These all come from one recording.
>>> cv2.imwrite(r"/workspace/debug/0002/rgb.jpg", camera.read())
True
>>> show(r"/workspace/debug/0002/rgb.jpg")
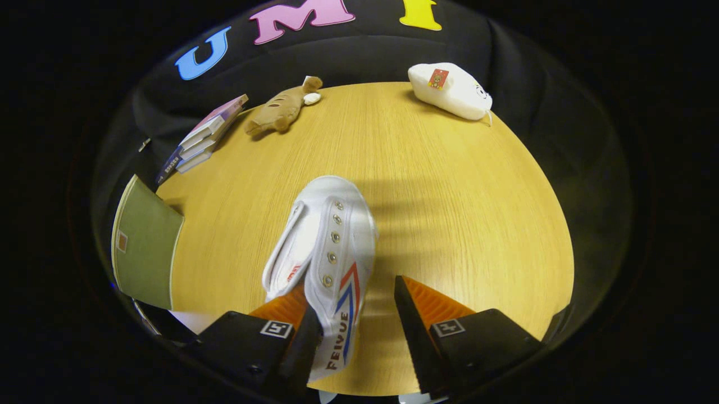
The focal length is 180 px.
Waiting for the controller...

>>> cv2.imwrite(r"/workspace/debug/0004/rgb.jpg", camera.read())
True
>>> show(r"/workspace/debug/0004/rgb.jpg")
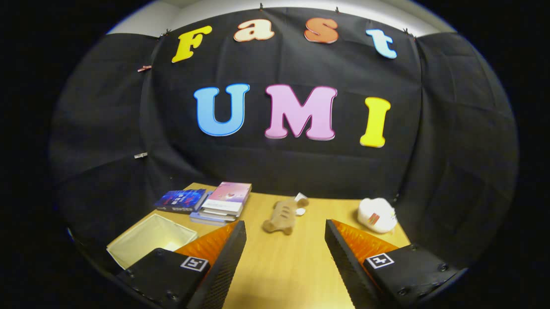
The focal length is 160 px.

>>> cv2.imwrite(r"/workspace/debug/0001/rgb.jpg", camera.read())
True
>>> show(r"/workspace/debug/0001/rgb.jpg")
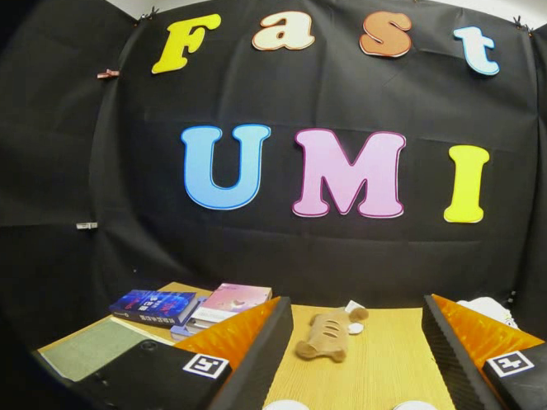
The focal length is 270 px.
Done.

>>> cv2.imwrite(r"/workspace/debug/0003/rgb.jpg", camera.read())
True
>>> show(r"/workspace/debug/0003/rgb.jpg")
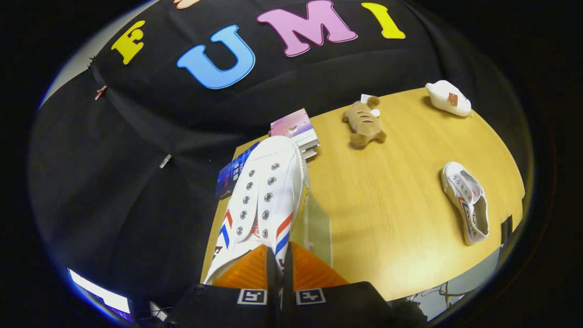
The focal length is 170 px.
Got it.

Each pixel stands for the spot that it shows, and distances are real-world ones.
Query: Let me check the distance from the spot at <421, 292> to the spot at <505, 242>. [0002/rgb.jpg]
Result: Looks like 0.128 m.
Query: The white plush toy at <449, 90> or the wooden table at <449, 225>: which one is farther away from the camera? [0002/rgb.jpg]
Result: The white plush toy is farther.
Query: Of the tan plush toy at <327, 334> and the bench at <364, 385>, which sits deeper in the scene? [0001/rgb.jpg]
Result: The tan plush toy is farther.
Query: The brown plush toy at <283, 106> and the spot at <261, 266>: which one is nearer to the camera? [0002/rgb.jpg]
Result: The spot at <261, 266> is closer to the camera.
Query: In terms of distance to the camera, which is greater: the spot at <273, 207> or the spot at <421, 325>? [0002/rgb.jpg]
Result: Probably the spot at <273, 207>.
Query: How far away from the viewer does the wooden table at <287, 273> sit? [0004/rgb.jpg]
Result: Around 0.346 m.
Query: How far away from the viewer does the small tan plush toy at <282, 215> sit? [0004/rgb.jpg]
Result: It's roughly 0.563 m from the lens.
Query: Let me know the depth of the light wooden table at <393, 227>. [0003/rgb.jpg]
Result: The depth is 0.317 m.
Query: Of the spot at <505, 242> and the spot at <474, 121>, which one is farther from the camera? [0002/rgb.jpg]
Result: My answer is the spot at <474, 121>.
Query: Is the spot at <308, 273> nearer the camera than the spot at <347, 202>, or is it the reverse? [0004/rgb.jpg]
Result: The spot at <308, 273>.
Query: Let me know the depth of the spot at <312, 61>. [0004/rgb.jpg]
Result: Roughly 0.669 m.
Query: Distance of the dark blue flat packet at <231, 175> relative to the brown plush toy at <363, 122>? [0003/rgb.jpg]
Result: It's about 0.531 m.
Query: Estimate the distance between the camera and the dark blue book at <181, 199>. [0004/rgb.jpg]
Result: The dark blue book at <181, 199> sits about 0.644 m away.
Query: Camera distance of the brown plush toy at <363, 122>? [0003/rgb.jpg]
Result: It's 0.510 m away.
